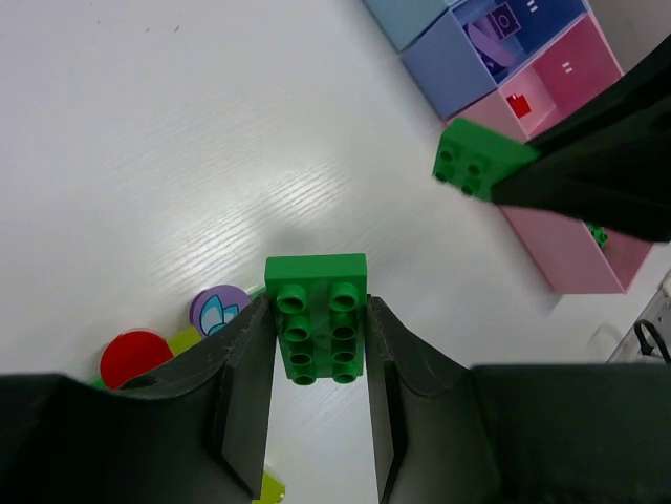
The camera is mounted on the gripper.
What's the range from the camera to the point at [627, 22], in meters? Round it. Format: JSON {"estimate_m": 0.55}
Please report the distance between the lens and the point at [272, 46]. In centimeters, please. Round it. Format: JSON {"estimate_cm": 33}
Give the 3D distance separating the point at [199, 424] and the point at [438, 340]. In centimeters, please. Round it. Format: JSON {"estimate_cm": 33}
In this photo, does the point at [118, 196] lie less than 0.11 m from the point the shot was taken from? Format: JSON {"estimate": false}
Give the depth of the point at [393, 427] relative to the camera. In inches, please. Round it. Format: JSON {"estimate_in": 3}
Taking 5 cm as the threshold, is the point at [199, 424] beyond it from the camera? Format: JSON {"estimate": true}
